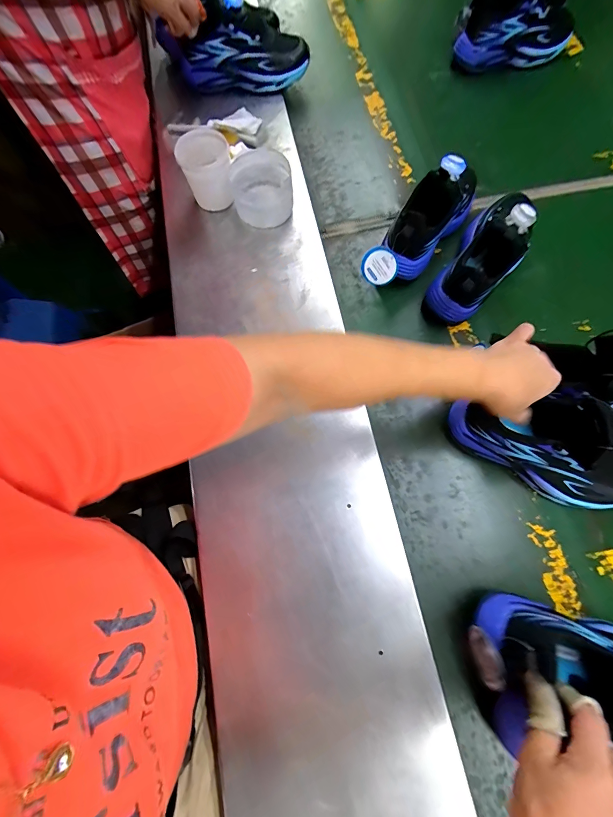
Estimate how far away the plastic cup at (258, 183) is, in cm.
53.6
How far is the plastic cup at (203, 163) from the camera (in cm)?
53.4
